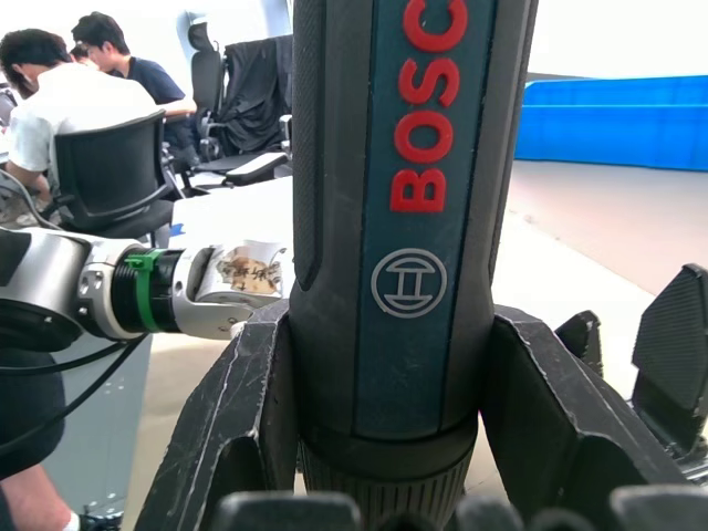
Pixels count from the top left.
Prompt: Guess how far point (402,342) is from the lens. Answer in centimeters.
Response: 6.8 centimetres

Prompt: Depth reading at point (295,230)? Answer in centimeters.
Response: 7.0 centimetres

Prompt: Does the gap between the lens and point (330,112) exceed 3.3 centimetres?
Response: Yes

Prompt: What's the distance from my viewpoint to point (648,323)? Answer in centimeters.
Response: 16.1 centimetres

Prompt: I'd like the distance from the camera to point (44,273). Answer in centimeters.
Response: 27.1 centimetres

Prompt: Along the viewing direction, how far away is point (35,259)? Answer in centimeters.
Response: 27.3 centimetres

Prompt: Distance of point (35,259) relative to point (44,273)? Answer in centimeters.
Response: 1.2 centimetres

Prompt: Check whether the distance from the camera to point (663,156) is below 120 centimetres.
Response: Yes

